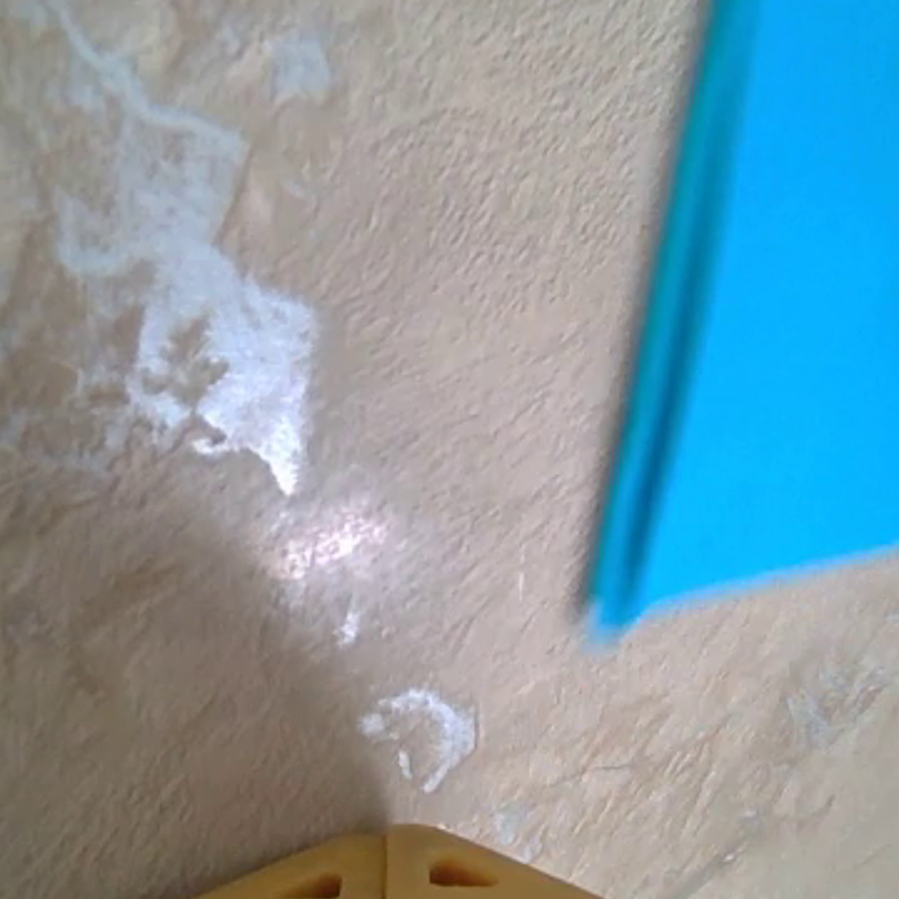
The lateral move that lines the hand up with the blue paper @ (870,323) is 54 mm to the right.
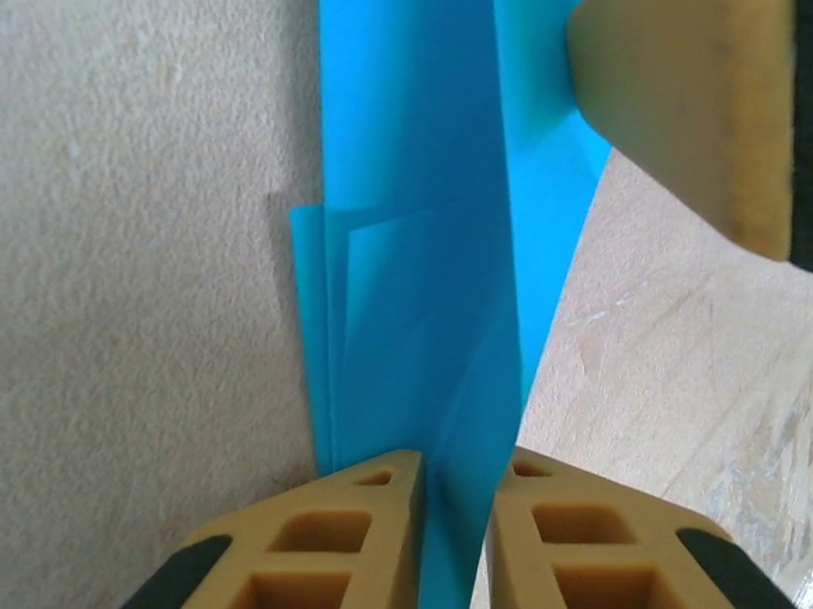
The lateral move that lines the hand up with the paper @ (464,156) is 2 mm to the right.
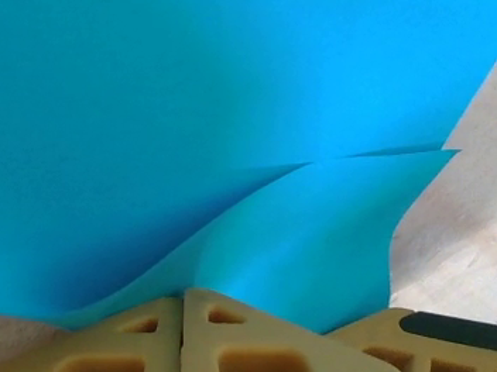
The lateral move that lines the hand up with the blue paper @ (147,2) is 3 mm to the left.
